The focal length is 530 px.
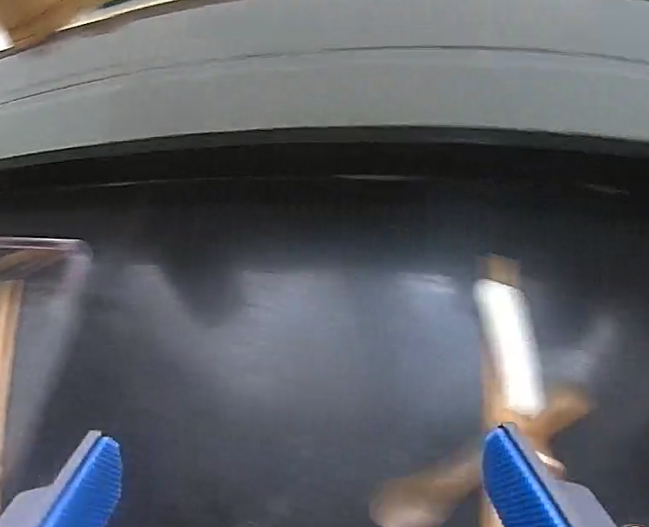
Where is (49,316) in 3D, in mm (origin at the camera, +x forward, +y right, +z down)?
(412, -239, 43)

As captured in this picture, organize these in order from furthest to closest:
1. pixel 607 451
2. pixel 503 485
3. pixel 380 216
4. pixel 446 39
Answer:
1. pixel 380 216
2. pixel 446 39
3. pixel 607 451
4. pixel 503 485

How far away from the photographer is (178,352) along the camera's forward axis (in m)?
0.369

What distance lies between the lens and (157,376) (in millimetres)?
360

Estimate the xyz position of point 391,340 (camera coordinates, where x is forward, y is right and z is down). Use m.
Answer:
(0.346, 0.045, 0.051)

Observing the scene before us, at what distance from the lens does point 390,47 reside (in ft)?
1.136

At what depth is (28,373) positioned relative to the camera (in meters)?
0.381

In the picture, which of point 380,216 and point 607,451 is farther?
point 380,216

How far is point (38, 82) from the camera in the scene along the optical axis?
1.353ft

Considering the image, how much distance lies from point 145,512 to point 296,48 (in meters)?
0.338

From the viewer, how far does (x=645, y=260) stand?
13.52 inches

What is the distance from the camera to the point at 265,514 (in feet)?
0.957

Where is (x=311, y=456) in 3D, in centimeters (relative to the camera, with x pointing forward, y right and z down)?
(30.9, -0.8, 11.9)

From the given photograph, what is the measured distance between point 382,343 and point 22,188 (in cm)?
44.6

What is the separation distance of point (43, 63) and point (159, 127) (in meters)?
0.126

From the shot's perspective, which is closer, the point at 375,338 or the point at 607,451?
the point at 607,451

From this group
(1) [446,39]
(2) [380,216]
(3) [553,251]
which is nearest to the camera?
(1) [446,39]

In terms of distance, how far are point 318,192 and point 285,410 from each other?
186 millimetres

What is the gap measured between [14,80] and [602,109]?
0.505 metres

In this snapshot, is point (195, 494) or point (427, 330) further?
point (427, 330)

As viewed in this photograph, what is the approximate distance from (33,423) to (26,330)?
9.3 cm

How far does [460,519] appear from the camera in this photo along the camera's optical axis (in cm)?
27.0

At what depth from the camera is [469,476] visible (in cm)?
28.4
